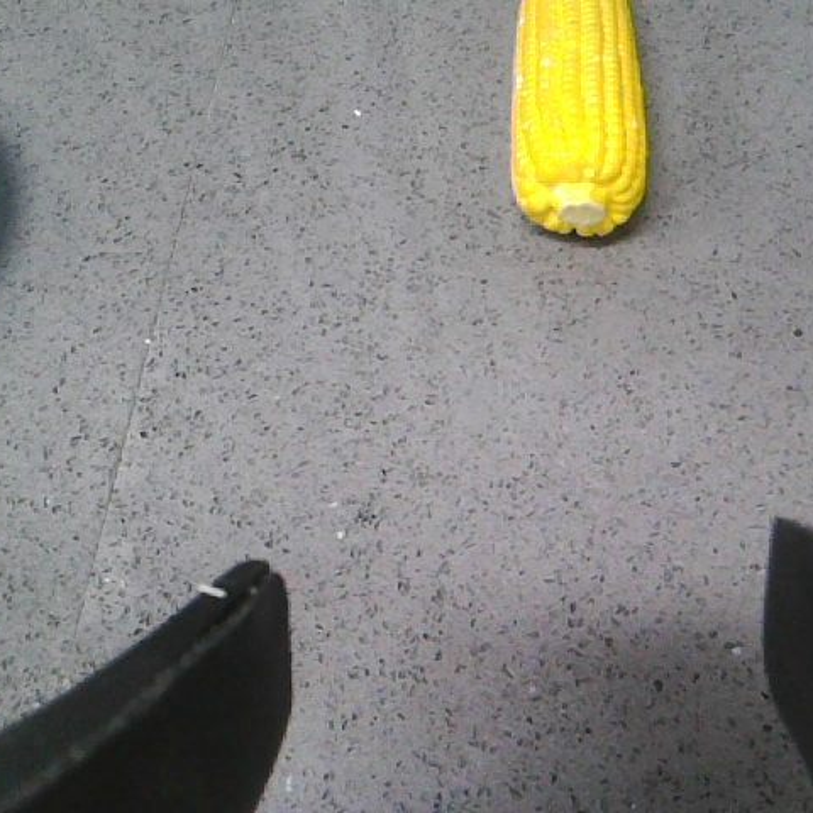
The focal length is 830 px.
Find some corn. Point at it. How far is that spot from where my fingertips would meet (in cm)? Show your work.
Where the fingertips would meet: at (537, 615), depth ≈ 11.7 cm
Corn: at (580, 109), depth ≈ 30.3 cm
Ahead = object depth - fingertip depth = 30.3 - 11.7 = 18.6 cm
Right of the fingertips ≈ 2.0 cm
Down from the fingertips ≈ -13.2 cm
Total distance = sqrt(ahead^2 + right^2 + down^2) = sqrt(18.6^2 + 2.0^2 + (-13.2)^2) = 22.9 cm
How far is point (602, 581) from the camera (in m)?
0.263
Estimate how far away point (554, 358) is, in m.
0.303
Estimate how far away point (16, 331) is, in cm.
30.5
